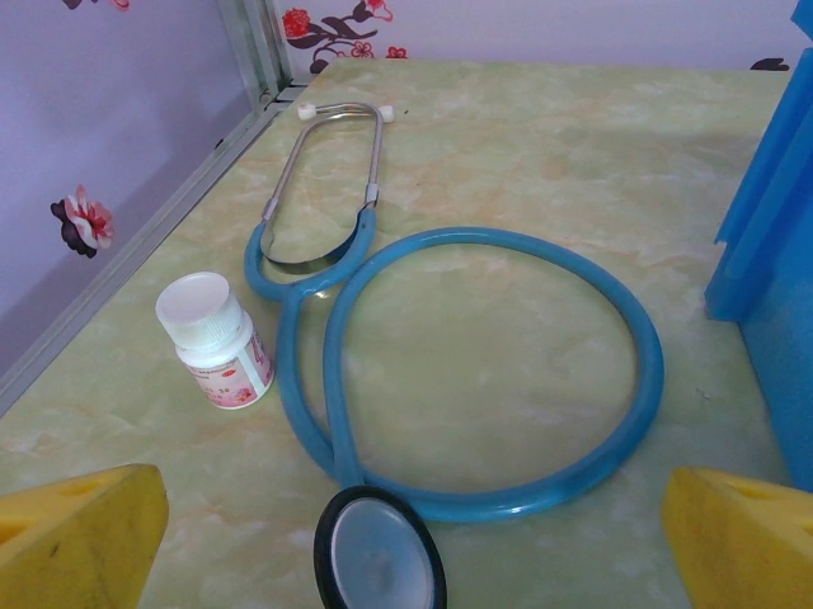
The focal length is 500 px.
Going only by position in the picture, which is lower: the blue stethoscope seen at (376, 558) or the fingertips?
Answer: the blue stethoscope seen at (376, 558)
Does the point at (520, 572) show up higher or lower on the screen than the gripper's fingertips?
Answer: lower
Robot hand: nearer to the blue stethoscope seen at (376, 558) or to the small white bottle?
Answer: blue stethoscope
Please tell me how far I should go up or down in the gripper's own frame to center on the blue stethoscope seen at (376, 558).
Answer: 5.8 cm down
